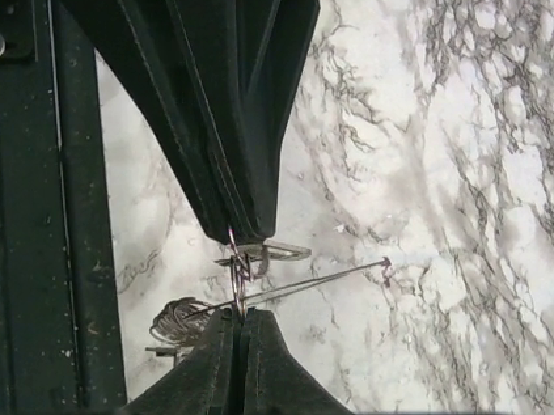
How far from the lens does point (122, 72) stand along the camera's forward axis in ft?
0.419

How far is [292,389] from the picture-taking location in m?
0.083

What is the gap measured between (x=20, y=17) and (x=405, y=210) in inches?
13.37

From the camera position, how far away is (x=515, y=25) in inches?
20.16

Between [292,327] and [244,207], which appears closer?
[244,207]

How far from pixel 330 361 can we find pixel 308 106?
0.686 ft

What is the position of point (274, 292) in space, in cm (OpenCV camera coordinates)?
(-0.2, 6.5, 38.6)

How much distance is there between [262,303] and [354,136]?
0.530 ft

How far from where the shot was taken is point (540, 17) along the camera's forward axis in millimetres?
522

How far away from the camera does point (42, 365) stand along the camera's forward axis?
1.113ft

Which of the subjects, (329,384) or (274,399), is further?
(329,384)

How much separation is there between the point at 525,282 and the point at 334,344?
0.180m

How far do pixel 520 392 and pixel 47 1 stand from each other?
19.49 inches

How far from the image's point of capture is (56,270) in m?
0.360

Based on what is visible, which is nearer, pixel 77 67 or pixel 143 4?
pixel 143 4

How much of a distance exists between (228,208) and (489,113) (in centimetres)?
39.8

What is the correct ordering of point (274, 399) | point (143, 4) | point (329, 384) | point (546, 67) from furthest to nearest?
point (546, 67) > point (329, 384) > point (143, 4) > point (274, 399)

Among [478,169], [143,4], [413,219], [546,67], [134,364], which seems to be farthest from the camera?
[546,67]

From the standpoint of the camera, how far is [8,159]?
1.231 ft

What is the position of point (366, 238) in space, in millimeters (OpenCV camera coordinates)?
(72, 26, 414)

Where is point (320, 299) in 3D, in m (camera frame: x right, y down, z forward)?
(0.033, 0.071, 0.392)

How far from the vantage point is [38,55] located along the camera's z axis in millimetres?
404

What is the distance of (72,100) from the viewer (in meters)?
0.404
